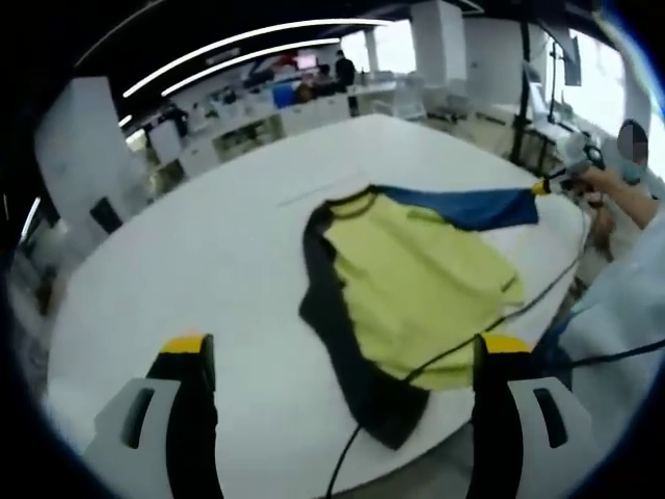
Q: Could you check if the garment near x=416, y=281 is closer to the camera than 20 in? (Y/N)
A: Y.
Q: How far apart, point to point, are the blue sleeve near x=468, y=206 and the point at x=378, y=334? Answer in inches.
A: 13.4
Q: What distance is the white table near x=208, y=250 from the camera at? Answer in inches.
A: 18.2
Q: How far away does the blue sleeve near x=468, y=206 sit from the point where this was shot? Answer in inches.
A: 16.6
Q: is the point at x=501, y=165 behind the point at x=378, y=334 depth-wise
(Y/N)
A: Y.
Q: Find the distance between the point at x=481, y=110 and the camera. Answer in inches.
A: 131.5
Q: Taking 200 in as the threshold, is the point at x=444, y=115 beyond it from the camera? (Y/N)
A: N.
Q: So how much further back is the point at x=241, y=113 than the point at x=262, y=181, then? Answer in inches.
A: 46.5
